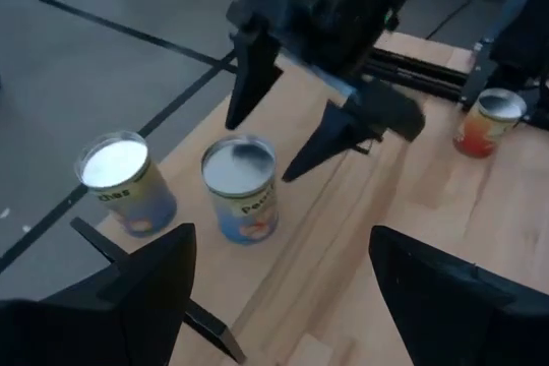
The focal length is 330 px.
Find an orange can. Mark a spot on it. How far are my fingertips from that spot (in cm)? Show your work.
Where the fingertips would meet: pixel (290, 243), depth ≈ 11.0 cm
Orange can: pixel (496, 112), depth ≈ 50.9 cm
Forward = object depth − fingertip depth = 50.9 − 11.0 = 39.9 cm
Right of the fingertips ≈ 35.9 cm
Down from the fingertips ≈ -13.4 cm
Distance = √(forward² + right² + down²) = √(39.9² + 35.9² + (-13.4)²) = 55.3 cm
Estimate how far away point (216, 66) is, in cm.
224.4
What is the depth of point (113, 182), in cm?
28.8
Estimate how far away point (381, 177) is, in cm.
57.0
